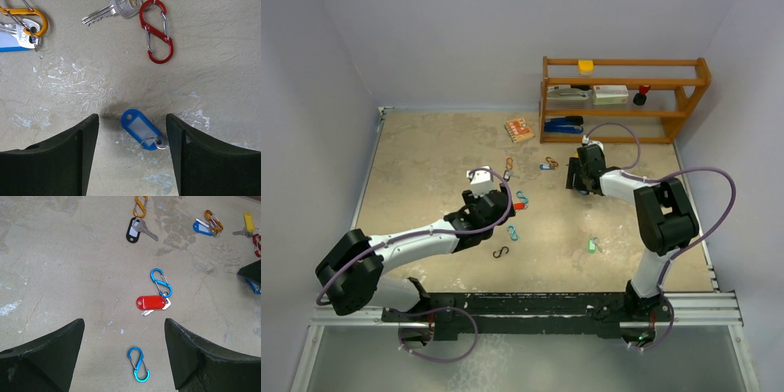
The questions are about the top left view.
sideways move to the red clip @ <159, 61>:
2.4cm right
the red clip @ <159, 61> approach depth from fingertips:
3.2cm
